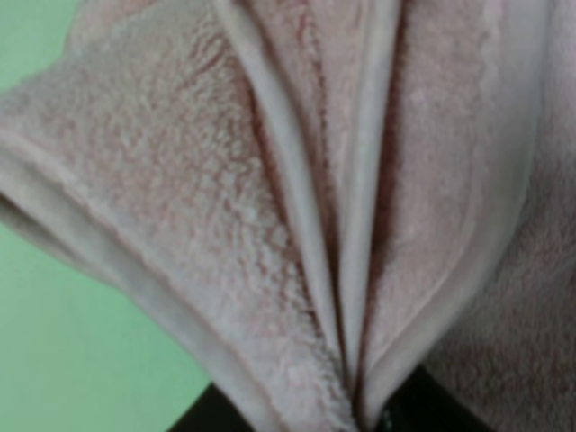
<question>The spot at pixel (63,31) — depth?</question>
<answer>19.9 centimetres</answer>
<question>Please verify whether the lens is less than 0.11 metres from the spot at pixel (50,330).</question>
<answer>No</answer>
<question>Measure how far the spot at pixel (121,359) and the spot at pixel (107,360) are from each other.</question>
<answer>0.5 centimetres</answer>
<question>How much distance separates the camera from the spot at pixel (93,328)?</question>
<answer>21.2 centimetres</answer>
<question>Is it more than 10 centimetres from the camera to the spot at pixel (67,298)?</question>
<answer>Yes</answer>
